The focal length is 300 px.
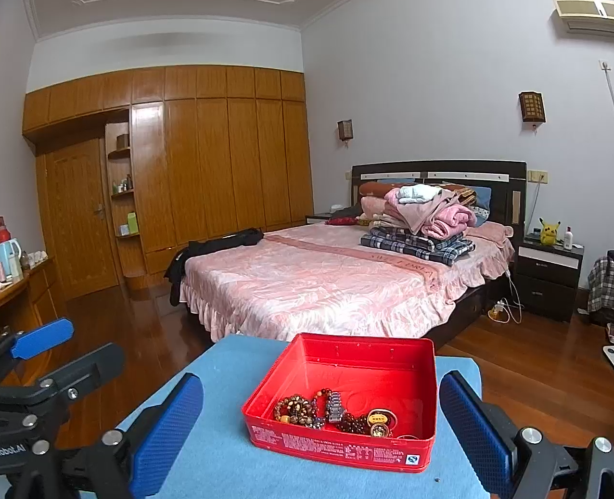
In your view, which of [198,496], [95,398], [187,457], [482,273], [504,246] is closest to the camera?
[198,496]

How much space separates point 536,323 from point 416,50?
8.599ft

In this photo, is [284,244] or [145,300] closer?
[284,244]

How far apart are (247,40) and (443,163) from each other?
2958 millimetres

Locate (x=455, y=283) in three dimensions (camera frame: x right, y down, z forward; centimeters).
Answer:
(74.7, 15.5, 134.8)

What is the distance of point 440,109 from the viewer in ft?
7.51

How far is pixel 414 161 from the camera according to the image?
2.62 m

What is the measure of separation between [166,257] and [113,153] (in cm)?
137.7

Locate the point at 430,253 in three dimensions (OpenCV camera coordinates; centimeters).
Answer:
(60.4, 1.0, 136.7)

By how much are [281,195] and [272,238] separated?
1.67m

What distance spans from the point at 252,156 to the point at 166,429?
3.70m

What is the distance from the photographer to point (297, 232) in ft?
7.95

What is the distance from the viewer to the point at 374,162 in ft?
10.07

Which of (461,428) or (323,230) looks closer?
(461,428)

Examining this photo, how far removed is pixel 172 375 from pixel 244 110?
121.58 inches

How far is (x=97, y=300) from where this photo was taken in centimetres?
267.0

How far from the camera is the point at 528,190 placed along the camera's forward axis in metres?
1.78

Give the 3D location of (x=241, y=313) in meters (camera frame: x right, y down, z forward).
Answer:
(-0.240, 0.226, 1.038)

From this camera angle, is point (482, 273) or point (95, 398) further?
point (482, 273)

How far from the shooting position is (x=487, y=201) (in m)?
1.97

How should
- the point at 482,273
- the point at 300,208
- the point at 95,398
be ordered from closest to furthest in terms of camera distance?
the point at 95,398, the point at 482,273, the point at 300,208

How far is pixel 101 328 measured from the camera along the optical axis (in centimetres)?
199.5

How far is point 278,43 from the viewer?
3.42 metres
